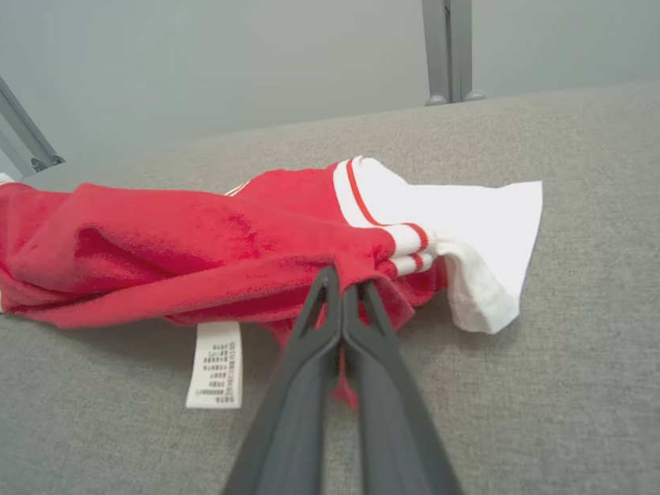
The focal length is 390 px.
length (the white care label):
3.0 centimetres.
